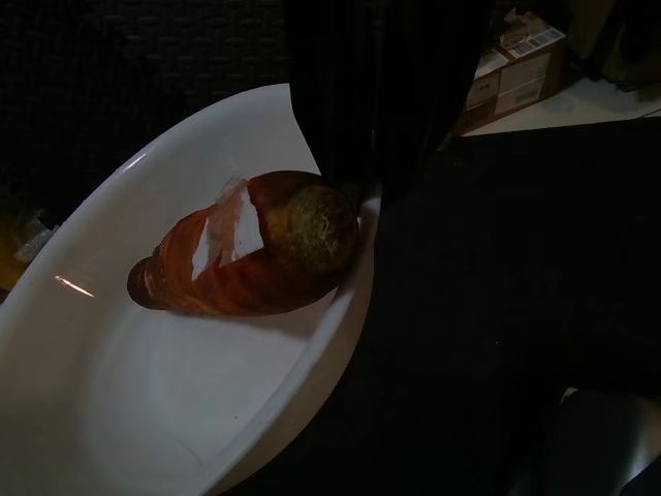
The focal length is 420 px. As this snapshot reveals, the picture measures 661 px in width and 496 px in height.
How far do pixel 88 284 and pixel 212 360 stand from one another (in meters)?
0.08

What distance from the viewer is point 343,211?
95 mm

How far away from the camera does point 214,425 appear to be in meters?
0.14

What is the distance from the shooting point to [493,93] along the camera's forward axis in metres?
0.61

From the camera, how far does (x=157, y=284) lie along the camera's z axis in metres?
0.15

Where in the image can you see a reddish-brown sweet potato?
(248, 248)

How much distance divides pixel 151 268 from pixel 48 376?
69 mm

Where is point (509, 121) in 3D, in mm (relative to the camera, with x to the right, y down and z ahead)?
(272, -185, 637)

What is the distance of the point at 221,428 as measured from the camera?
140 millimetres

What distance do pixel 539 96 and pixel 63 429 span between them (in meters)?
0.70

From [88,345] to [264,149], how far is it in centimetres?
11.7

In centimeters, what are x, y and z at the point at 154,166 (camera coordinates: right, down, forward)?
(-8.2, -3.6, 19.5)

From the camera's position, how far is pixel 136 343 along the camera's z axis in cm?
18.3

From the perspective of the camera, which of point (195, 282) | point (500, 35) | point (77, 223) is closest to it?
point (195, 282)

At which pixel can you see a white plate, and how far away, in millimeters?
(155,393), 164 millimeters

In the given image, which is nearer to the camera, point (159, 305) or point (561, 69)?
point (159, 305)

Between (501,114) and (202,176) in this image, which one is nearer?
(202,176)

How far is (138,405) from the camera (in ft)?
0.53

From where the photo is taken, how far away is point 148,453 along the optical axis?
14.5cm
